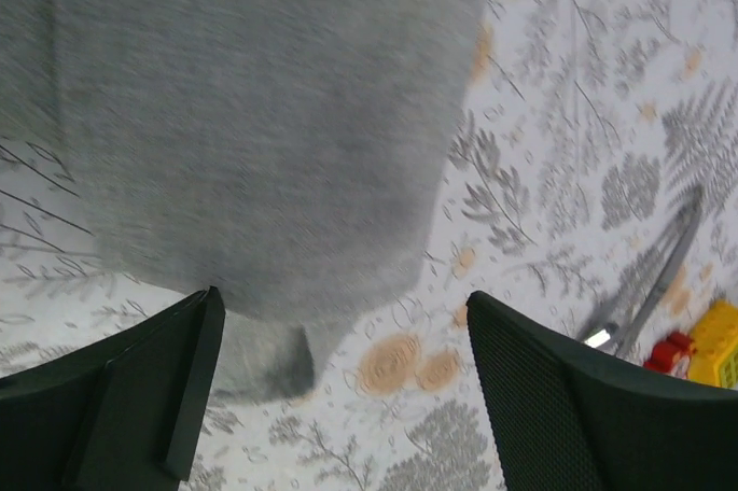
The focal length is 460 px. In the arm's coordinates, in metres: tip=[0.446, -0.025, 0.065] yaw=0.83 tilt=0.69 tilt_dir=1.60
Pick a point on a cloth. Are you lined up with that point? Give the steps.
Cloth: at (242, 98)
Where the gripper would land if lowered straight down: (322, 279)
Error right in the picture ≈ -0.022 m
Error up in the picture ≈ 0.061 m
Picture right, in the arm's axes = (cos(yaw), sin(yaw)) = (cos(0.83), sin(0.83)) = (0.675, 0.738)
Picture up, in the arm's axes = (-sin(yaw), cos(yaw)) = (-0.738, 0.675)
Move = error right * picture right + error up * picture up = -0.022 * (0.675, 0.738) + 0.061 * (-0.738, 0.675) = (-0.060, 0.025) m
Goal = tip + move = (0.446, -0.025) + (-0.060, 0.025) = (0.386, 0.000) m
Distance to move = sqrt((-0.060)^2 + 0.025^2) = 0.065 m
Lined up (within 0.02 m)? 0.065 >= 0.02, so no
